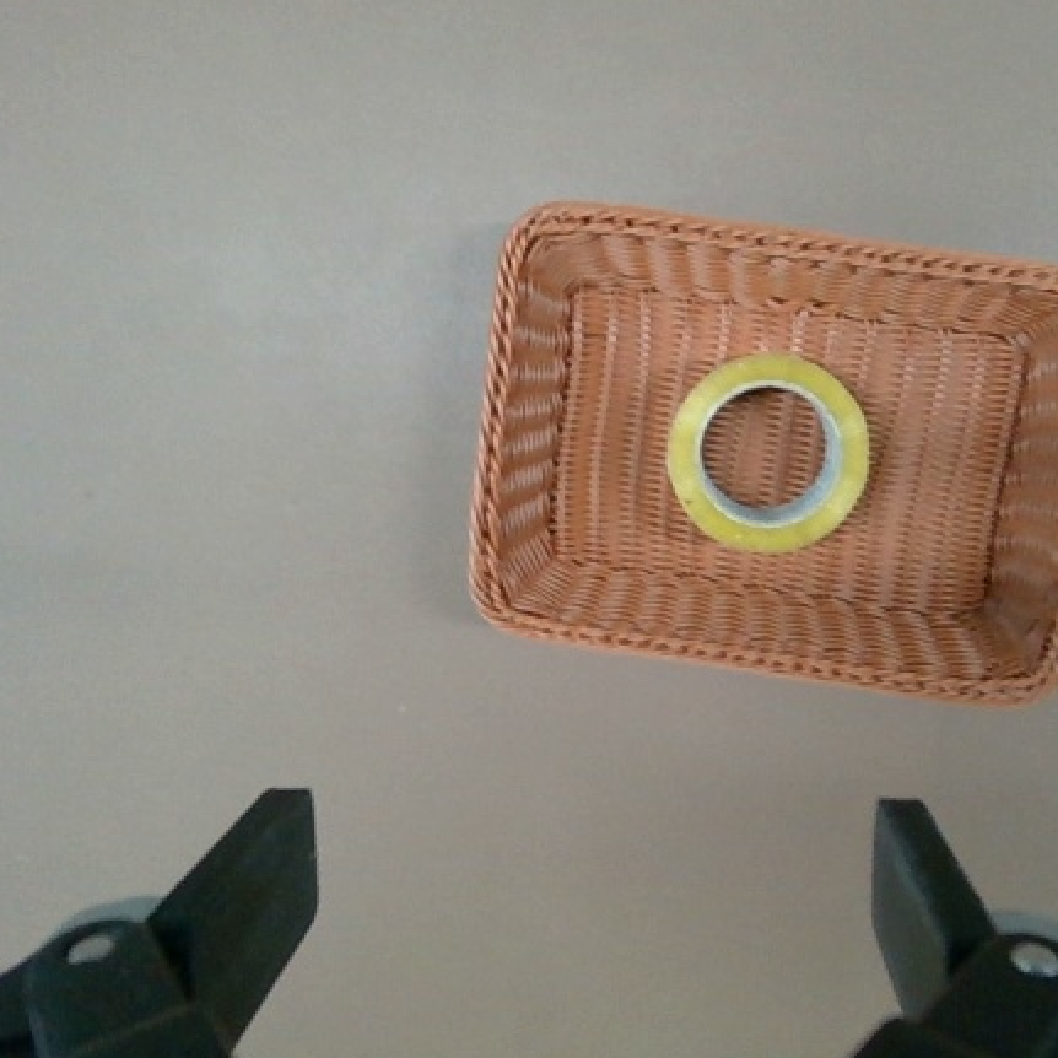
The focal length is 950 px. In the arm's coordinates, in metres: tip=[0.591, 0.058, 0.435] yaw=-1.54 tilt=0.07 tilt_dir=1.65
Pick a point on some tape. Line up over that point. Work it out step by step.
Tape: at (749, 529)
Where the gripper would land: (688, 527)
Offset right in the picture: about 0.037 m
Offset up in the picture: about 0.006 m
Picture right, in the arm's axes = (cos(yaw), sin(yaw)) = (cos(-1.54), sin(-1.54)) = (0.031, -1.000)
Picture up, in the arm's axes = (-sin(yaw), cos(yaw)) = (1.000, 0.031)
Move = offset right * picture right + offset up * picture up = 0.037 * (0.031, -1.000) + 0.006 * (1.000, 0.031) = (0.007, -0.037) m
New position = tip + move = (0.591, 0.058) + (0.007, -0.037) = (0.598, 0.021) m
Distance to move = sqrt(0.007^2 + (-0.037)^2) = 0.038 m
Lined up already (within 0.02 m)? 0.038 >= 0.02, so no
